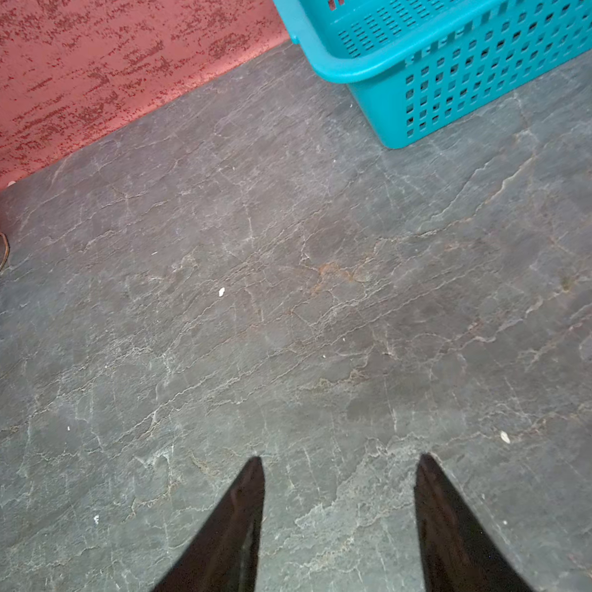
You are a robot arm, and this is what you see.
the teal basket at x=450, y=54 gripper-relative location (meters) ... 0.075 right, 0.116 up, 0.183 forward
